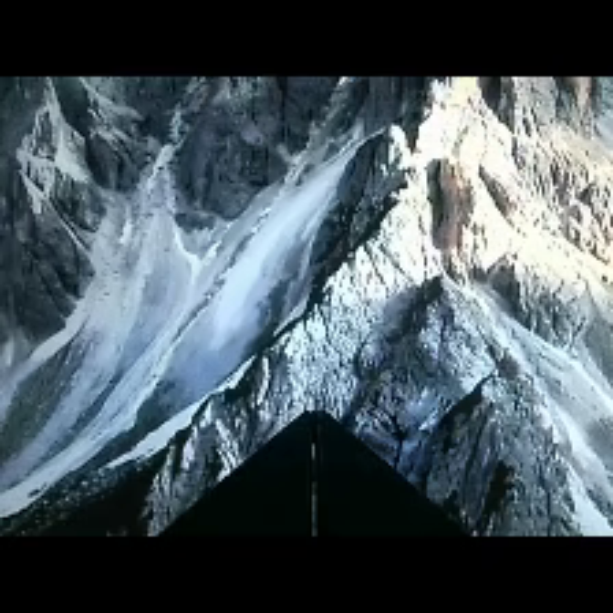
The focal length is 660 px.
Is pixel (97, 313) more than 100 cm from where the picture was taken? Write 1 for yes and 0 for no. 0
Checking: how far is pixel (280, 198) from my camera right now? 48.3 cm
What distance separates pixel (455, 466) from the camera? 45.1 cm
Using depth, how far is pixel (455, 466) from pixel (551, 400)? 7.9 cm
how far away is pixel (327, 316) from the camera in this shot 47.1 cm
